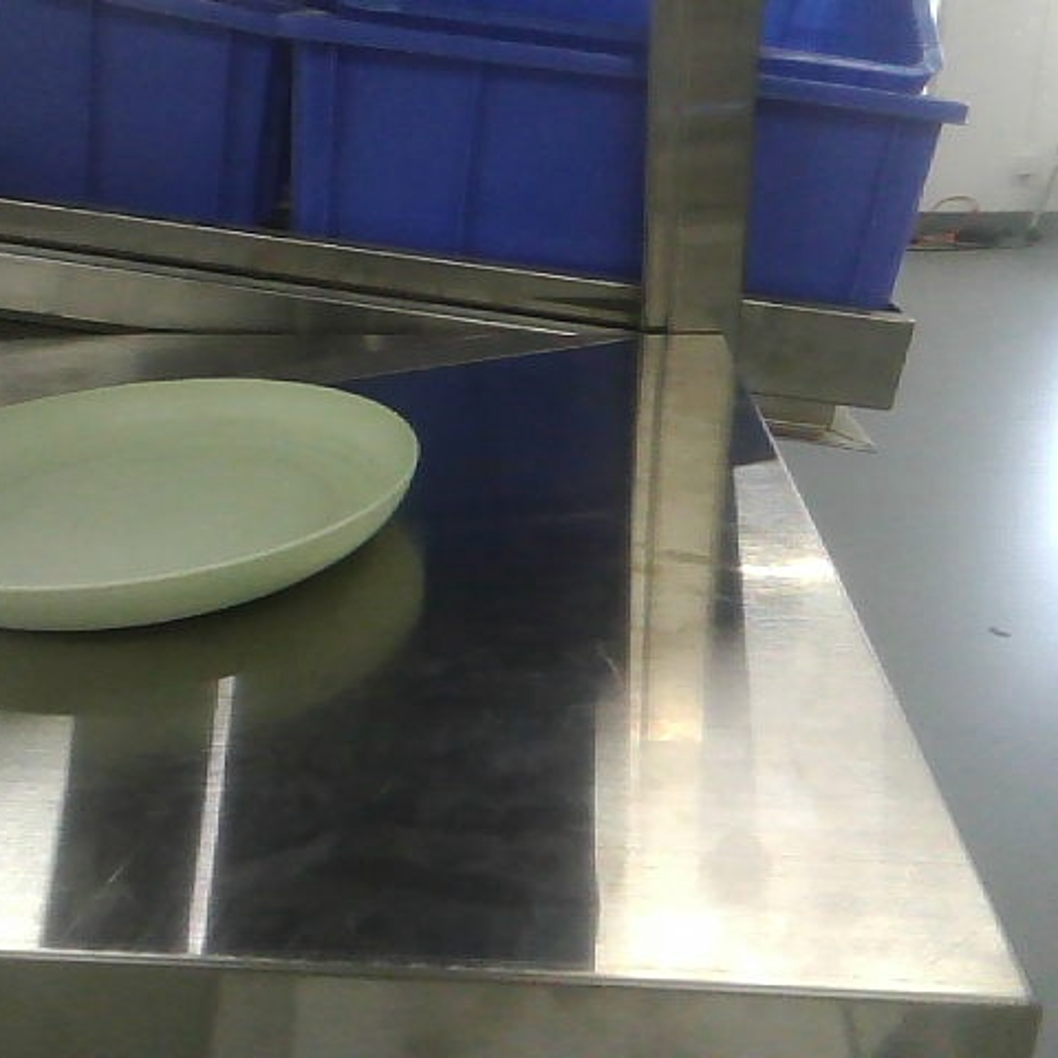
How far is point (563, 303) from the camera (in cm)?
78.2
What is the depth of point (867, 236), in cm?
78.8
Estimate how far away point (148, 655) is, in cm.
37.6
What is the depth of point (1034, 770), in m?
1.522
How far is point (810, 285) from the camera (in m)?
0.803
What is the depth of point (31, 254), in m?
0.778
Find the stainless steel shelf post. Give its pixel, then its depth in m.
(704, 58), 0.672 m
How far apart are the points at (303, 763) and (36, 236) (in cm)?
61.6
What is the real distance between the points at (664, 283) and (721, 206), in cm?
6.0
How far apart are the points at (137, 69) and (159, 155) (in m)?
0.063
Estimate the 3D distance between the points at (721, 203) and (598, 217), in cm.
11.9
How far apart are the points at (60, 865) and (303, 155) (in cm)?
63.9
